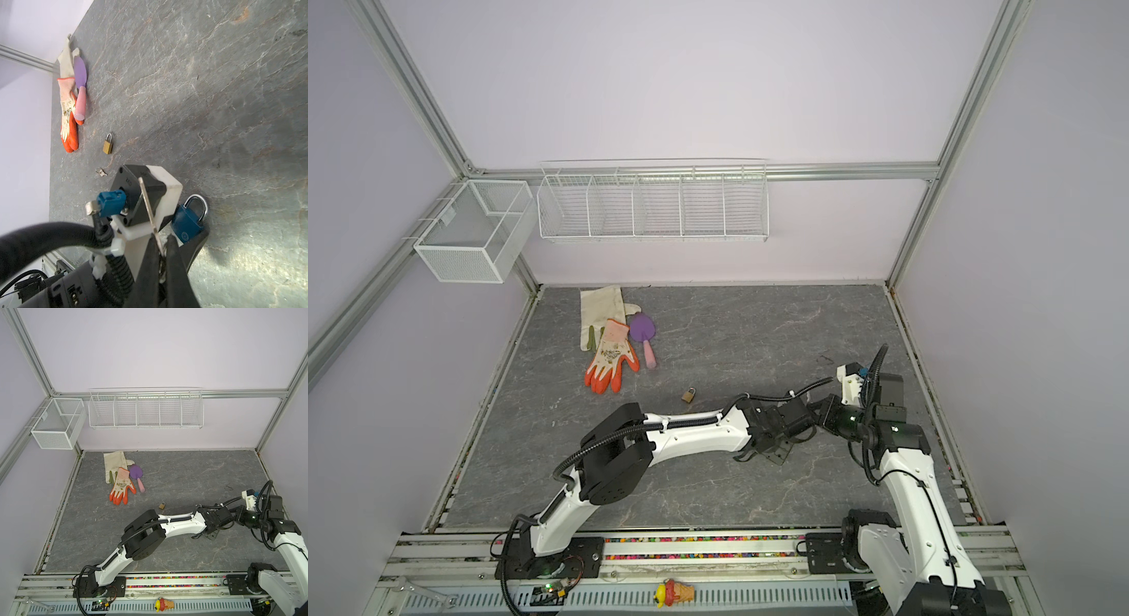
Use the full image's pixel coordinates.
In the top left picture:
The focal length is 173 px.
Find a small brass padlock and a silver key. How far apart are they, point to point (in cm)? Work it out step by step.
Small brass padlock: at (108, 145), depth ≈ 37.7 cm
Silver key: at (149, 208), depth ≈ 11.0 cm
Difference across the image ≈ 11.5 cm
Depth difference = 37.7 - 11.0 = 26.7 cm
Total distance = sqrt(difference across the image^2 + depth difference^2) = sqrt(11.5^2 + 26.7^2) = 29.1 cm
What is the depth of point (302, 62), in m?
0.158
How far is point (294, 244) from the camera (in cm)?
15.6
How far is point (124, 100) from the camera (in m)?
0.359
